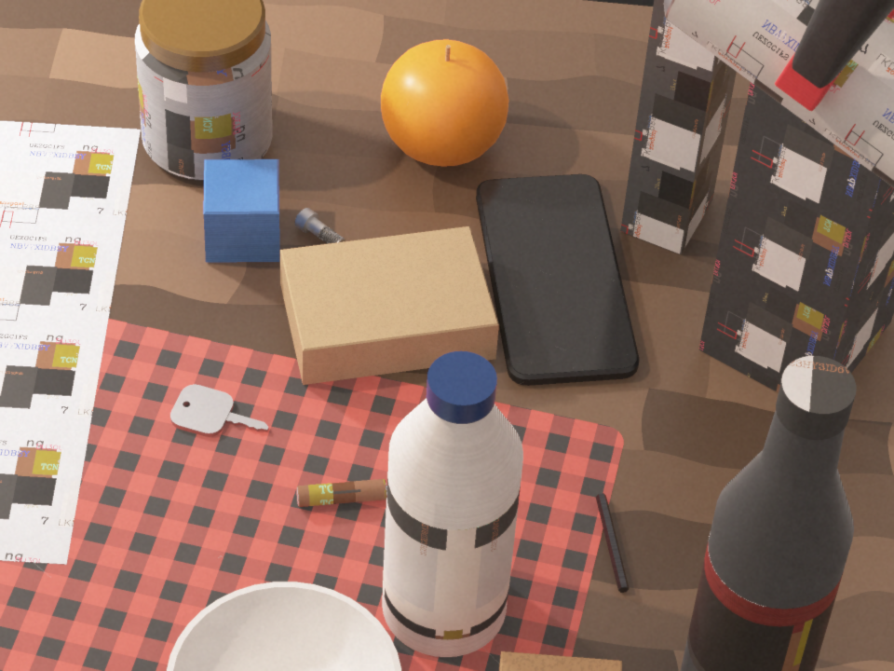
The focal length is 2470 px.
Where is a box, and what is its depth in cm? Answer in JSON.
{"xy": [386, 304], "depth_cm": 127.7}
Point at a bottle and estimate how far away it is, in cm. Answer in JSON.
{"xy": [779, 536], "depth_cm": 103.5}
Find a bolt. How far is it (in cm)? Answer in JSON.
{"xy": [316, 226], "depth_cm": 133.6}
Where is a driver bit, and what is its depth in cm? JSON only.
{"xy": [612, 542], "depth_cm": 121.6}
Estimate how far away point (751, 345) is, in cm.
127.5
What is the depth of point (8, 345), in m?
1.285
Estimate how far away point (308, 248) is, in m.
1.299
